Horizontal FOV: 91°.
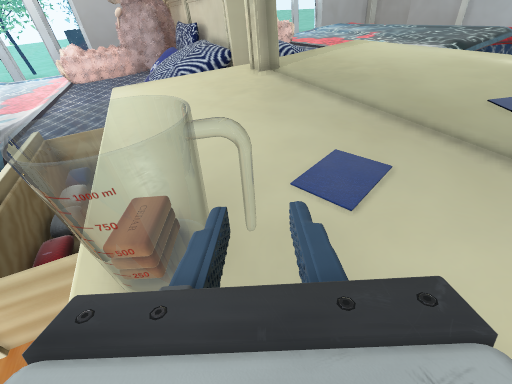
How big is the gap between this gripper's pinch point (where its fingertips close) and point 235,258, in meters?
0.104

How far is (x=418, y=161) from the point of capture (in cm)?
36.1

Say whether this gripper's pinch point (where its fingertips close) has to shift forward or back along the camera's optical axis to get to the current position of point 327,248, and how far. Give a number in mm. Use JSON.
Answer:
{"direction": "back", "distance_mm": 54}

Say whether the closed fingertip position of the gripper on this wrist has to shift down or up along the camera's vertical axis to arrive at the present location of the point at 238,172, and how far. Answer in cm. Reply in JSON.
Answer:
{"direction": "up", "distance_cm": 4.6}

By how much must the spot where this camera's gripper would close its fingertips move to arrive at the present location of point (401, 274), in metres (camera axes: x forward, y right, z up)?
(0.059, 0.127, -0.057)

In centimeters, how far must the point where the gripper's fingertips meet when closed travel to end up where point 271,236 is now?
11.3

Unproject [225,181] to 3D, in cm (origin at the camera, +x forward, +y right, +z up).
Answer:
(36.4, -4.4, 1.5)

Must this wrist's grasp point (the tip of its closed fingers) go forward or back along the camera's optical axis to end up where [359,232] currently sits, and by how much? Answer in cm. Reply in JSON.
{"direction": "forward", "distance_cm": 10.2}

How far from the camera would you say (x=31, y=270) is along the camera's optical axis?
0.405 metres

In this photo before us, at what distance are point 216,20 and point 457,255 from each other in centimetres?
144.0

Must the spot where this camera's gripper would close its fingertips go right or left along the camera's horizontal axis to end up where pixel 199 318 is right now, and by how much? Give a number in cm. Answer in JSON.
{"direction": "left", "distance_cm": 1.7}

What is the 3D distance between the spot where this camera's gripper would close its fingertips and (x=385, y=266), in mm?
144

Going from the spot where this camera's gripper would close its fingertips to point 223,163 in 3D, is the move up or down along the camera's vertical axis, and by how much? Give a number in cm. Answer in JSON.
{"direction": "up", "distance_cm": 6.3}

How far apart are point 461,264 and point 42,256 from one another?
77.3 centimetres

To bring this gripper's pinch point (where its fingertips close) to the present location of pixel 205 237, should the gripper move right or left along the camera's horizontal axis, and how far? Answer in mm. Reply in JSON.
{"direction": "left", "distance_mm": 27}

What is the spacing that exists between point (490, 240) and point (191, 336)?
304mm

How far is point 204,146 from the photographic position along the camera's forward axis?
462 mm

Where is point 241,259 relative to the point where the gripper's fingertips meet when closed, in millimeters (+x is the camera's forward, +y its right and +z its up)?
(87, -17, -51)

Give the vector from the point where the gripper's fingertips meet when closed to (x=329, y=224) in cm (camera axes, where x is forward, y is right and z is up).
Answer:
(11.5, 8.0, -1.9)

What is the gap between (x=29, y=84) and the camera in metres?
2.135
